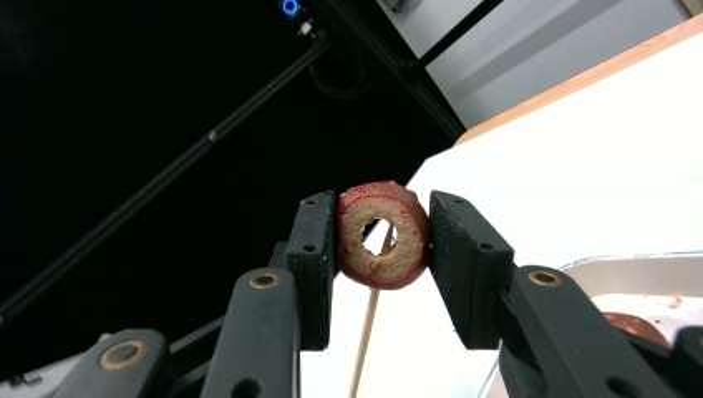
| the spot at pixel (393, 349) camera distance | 26.7 centimetres |
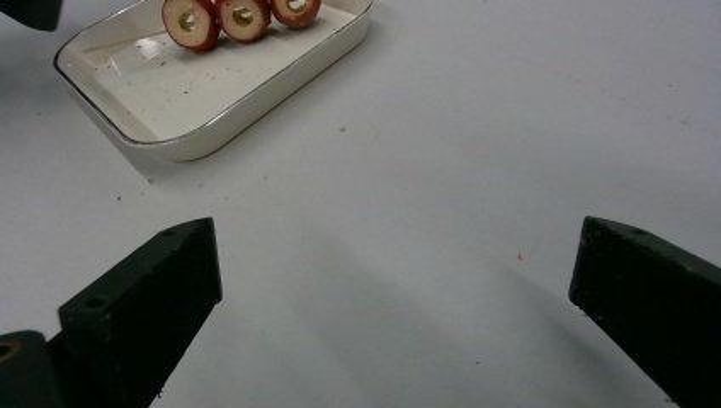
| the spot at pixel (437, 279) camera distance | 11.9 centimetres |
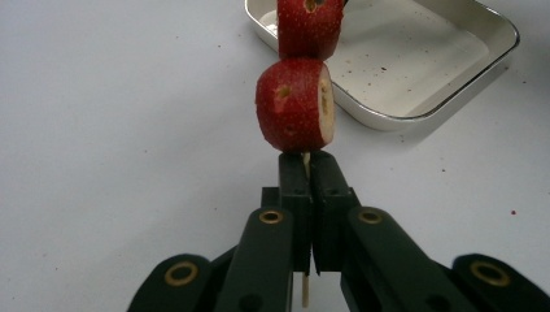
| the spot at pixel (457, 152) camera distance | 15.7 centimetres |
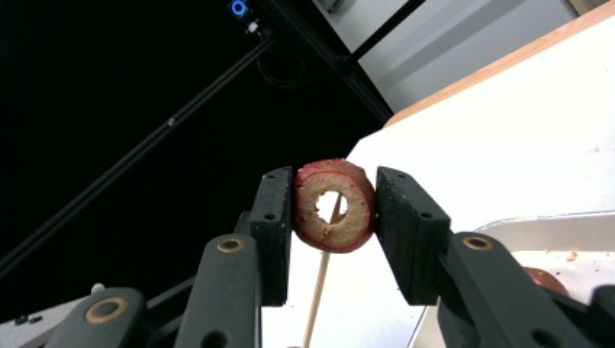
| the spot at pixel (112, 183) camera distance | 106.3 centimetres |
